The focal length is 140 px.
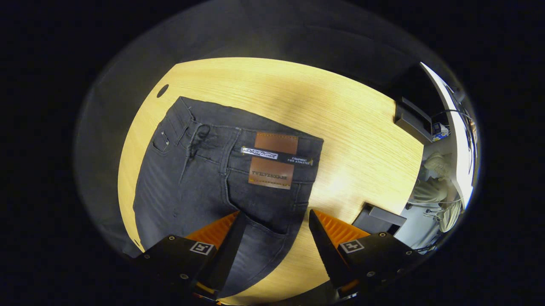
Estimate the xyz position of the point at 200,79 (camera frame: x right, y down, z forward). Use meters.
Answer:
(-0.167, -0.201, 0.232)

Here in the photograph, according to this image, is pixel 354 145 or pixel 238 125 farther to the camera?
pixel 238 125

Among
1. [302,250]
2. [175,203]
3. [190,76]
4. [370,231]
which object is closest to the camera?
[370,231]

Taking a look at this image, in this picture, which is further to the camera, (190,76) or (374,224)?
(190,76)

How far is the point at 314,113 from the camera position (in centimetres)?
15.8

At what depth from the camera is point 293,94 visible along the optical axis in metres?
0.171

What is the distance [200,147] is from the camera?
0.152 meters

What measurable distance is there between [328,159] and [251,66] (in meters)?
0.232

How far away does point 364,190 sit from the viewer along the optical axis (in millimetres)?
127

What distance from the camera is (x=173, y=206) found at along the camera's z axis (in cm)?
16.3

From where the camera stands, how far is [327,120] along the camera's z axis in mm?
153

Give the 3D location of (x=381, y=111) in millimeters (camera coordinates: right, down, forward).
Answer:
(153, -73, 138)

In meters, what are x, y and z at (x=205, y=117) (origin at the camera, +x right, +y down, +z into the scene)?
(-0.107, -0.069, 0.187)

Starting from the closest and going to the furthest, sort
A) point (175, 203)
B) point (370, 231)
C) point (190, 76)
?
point (370, 231)
point (175, 203)
point (190, 76)

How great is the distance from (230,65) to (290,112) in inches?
7.93

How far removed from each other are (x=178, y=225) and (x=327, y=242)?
214 millimetres

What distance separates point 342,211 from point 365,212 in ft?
0.093

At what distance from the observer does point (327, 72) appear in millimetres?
167

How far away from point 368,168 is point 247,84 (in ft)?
0.740

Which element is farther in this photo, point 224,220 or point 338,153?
point 338,153

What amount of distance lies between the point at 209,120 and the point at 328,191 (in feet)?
0.637

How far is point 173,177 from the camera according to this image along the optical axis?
171 mm

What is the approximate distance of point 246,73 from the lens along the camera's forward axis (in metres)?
0.203
